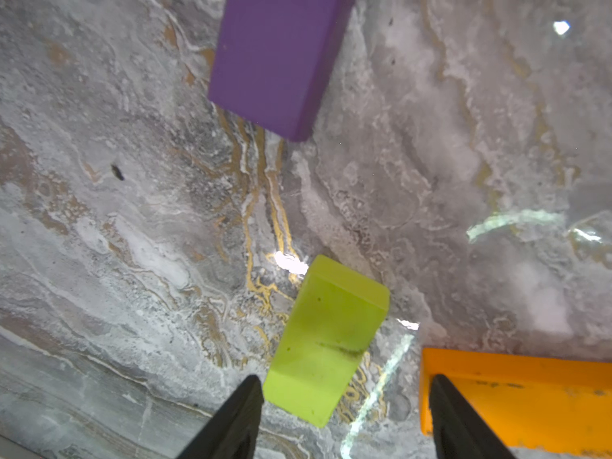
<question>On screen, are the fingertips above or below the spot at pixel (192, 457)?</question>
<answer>Above</answer>
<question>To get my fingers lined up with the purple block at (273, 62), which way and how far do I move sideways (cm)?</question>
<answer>2.0 centimetres to the left</answer>
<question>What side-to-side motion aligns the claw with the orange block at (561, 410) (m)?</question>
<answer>0.073 metres to the right</answer>
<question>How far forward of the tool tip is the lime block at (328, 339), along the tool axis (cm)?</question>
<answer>Roughly 0.9 centimetres</answer>
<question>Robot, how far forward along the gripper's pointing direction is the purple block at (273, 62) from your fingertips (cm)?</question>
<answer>Roughly 2.2 centimetres</answer>
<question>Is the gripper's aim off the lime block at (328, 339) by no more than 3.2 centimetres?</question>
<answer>Yes</answer>
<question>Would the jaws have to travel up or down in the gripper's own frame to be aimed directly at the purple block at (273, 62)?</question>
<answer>Up</answer>
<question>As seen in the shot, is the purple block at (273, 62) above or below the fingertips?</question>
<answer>Above</answer>
